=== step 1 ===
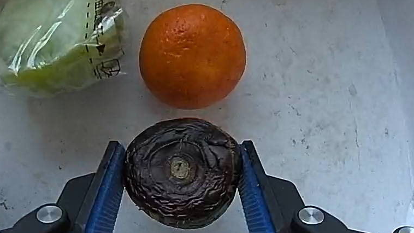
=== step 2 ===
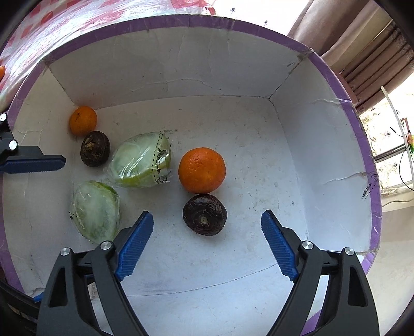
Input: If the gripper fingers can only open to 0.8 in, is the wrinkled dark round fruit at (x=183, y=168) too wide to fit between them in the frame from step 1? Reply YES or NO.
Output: YES
